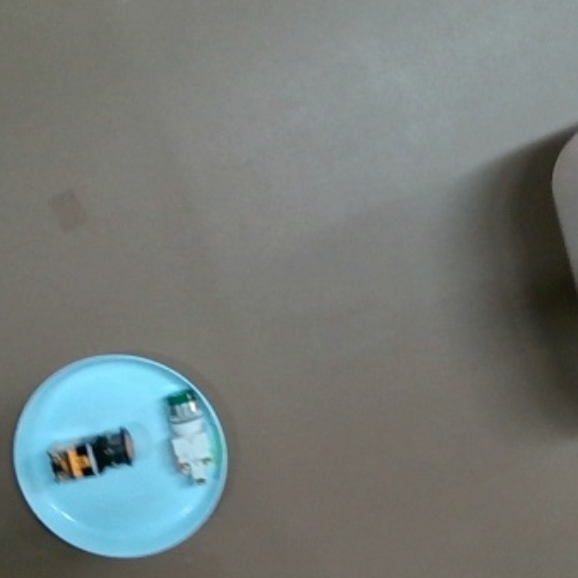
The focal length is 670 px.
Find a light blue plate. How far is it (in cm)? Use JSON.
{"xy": [139, 510], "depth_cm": 60.2}
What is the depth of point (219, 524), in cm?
60.7
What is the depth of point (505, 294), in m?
0.563
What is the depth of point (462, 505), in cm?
60.1
